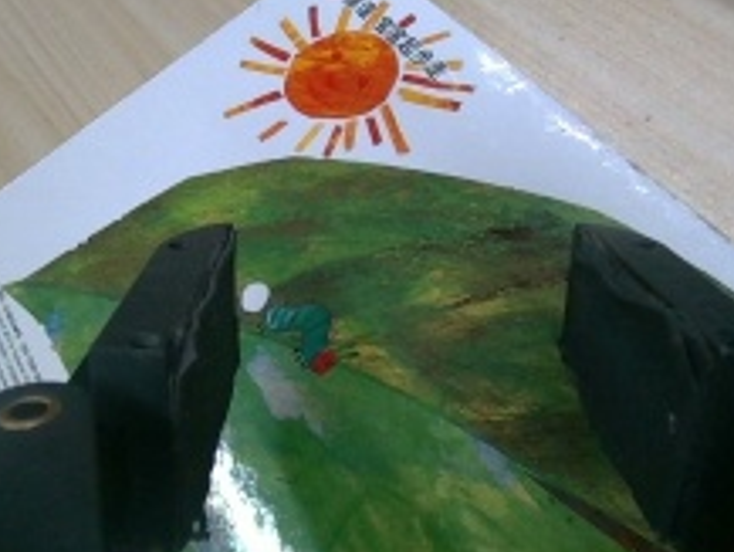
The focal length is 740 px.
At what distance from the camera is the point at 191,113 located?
15.9cm

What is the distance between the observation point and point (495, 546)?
0.341ft

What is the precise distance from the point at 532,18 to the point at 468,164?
41mm

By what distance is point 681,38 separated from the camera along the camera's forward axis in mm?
144

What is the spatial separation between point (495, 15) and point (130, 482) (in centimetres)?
12.4

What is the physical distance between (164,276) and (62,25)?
0.131 meters

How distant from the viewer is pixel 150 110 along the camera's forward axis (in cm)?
16.3

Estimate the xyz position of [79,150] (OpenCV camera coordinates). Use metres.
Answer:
(-0.066, -0.029, 0.163)

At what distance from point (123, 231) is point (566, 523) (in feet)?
0.326

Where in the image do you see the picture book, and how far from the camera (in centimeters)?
(363,316), 12.3 centimeters

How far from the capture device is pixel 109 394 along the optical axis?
69 mm

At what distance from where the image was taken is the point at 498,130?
0.460ft

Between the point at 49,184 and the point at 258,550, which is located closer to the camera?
the point at 258,550

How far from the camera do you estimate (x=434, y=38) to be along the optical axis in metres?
0.155

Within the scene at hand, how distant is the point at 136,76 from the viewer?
17.1 cm

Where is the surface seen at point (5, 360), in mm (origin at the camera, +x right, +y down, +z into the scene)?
(-73, 17, 146)

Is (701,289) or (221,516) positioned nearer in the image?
(701,289)
